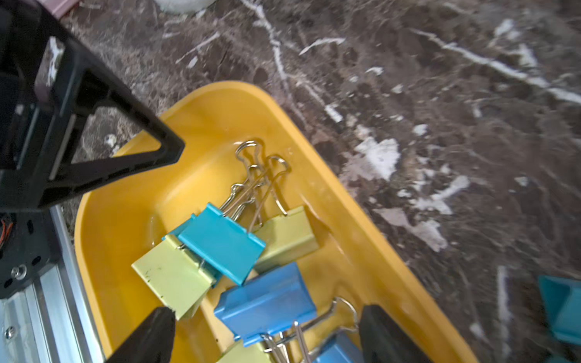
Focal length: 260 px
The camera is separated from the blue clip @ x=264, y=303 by 0.153 m.
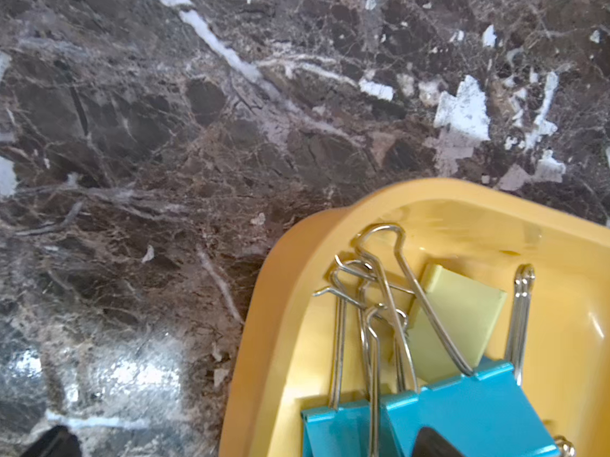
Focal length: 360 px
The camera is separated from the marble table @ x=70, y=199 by 0.125 m.
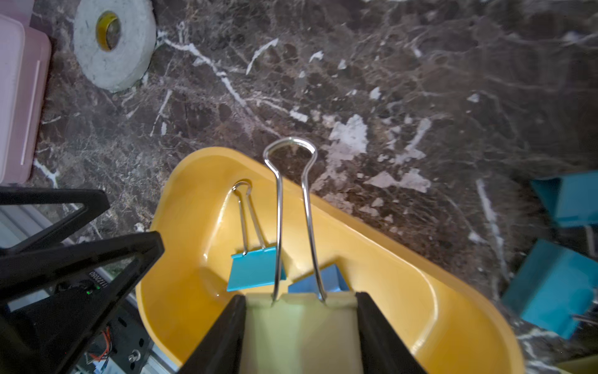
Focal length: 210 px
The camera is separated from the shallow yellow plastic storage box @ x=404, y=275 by 0.174 m.
